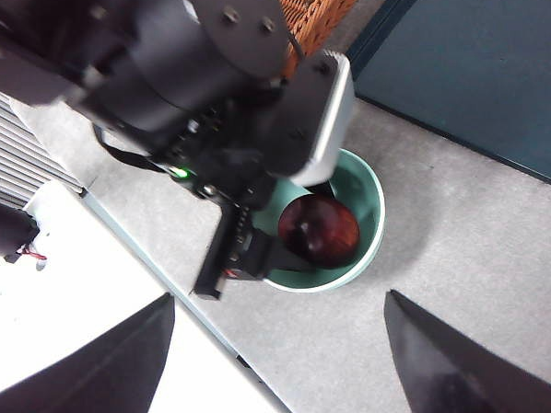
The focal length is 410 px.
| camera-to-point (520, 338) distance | 280 mm. |
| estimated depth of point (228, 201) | 240 mm. |
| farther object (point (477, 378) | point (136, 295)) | Point (136, 295). |
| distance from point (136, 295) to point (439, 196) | 308 mm. |
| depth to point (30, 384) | 76 mm. |
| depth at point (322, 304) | 346 mm. |
